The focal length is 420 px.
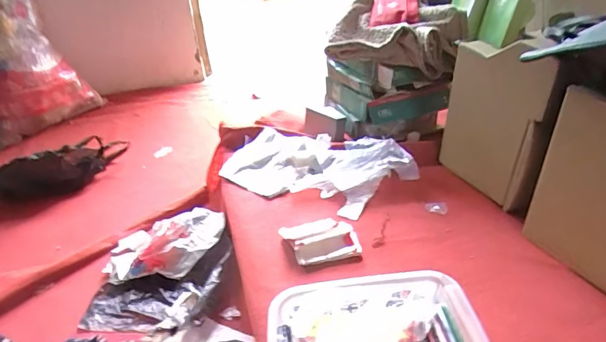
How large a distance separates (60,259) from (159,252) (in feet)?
1.322

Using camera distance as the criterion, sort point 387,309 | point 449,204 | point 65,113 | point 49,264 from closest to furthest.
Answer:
point 387,309 < point 449,204 < point 49,264 < point 65,113

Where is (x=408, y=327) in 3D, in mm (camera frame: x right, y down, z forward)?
(143, 211, 562)

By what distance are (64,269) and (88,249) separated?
0.284ft

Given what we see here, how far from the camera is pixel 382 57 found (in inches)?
46.81

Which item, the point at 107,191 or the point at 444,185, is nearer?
the point at 444,185

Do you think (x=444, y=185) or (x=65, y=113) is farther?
(x=65, y=113)

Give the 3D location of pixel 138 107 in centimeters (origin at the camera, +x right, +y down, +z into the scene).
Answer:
(-83.1, -31.9, 216.4)

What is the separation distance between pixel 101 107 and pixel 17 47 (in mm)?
449

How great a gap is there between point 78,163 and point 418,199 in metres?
1.190

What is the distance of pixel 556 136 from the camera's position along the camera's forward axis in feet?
2.428

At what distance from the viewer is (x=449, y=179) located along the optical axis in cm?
105.7

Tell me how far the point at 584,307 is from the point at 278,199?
64.9 centimetres

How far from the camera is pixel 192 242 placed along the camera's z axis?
1089 millimetres

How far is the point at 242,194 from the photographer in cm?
106.3

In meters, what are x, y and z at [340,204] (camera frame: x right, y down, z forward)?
(0.091, 0.079, 1.001)

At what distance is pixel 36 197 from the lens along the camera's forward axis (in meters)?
1.459

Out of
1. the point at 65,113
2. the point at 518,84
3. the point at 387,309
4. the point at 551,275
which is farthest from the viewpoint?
the point at 65,113

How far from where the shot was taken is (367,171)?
3.358 ft

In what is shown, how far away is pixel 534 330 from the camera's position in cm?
64.9

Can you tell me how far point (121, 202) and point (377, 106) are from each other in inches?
35.44

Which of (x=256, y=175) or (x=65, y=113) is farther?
(x=65, y=113)

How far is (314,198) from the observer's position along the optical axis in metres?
1.008
